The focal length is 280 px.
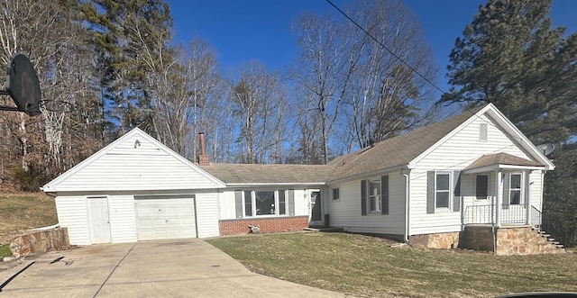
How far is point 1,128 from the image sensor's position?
17047mm

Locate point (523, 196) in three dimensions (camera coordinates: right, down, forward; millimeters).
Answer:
(9884, 2011, 11906)

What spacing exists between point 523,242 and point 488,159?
11.0 feet

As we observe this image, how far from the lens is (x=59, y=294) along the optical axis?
4.68 metres

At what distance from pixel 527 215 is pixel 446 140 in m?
4.63

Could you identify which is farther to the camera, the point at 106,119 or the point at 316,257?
the point at 106,119

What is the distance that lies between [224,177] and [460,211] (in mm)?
10950

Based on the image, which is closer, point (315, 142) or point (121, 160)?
point (121, 160)

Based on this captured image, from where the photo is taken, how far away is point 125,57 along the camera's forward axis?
22328mm

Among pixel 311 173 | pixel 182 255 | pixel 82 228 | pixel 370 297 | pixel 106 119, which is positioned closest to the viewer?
pixel 370 297

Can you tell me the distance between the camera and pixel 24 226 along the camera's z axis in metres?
11.0

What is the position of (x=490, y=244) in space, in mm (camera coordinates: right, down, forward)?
(7652, 3613, 10695)

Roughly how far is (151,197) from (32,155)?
942 centimetres

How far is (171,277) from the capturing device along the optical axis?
5.68 metres

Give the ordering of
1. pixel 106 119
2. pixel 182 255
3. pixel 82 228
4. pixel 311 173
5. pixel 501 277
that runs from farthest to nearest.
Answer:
pixel 106 119, pixel 311 173, pixel 82 228, pixel 182 255, pixel 501 277

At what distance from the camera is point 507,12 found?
848 inches

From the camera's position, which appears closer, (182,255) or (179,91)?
(182,255)

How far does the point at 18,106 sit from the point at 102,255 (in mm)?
7954

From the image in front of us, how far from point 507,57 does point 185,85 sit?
25.0 meters

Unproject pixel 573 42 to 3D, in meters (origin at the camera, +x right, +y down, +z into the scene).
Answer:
(18.90, -7.04, 18.73)

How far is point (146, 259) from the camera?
25.3 ft

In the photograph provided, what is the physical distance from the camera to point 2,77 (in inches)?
598

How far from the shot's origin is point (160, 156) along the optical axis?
13312 millimetres
